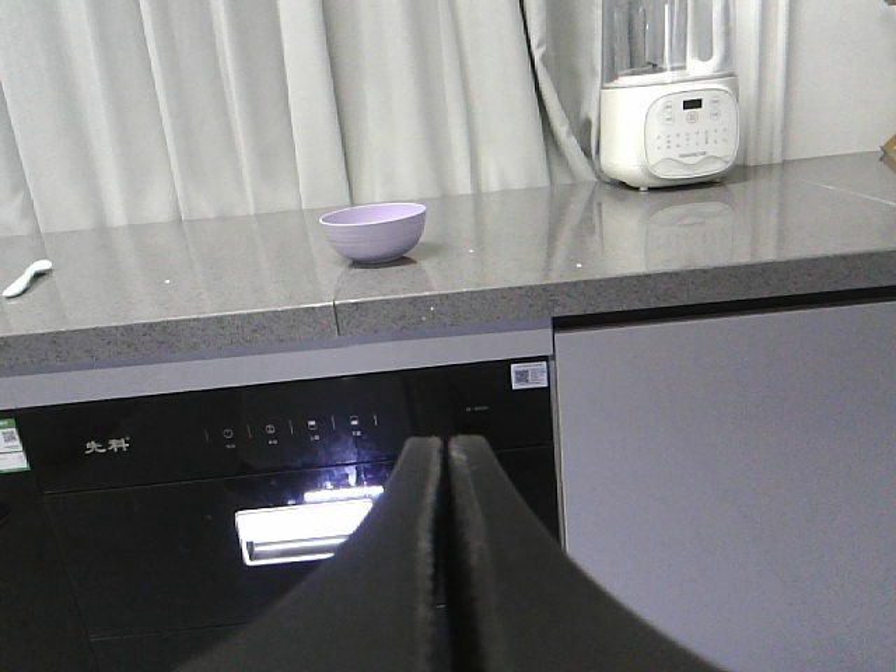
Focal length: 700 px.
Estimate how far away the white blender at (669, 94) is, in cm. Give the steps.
Physical size ≈ 21.0 cm
Edges: (601, 94), (737, 94)
Apparent size = 737 - 601 = 136 px
Depth = focal length * physical size / apparent size = 700 * 21.0 / 136 = 108.1 cm
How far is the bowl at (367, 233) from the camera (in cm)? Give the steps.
Physical size ≈ 11.5 cm
Edges: (325, 233), (422, 233)
Apparent size = 422 - 325 = 97 px
Depth = focal length * physical size / apparent size = 700 * 11.5 / 97 = 83.0 cm
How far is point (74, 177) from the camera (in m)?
1.325
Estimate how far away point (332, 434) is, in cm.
79.0
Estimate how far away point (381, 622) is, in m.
0.066
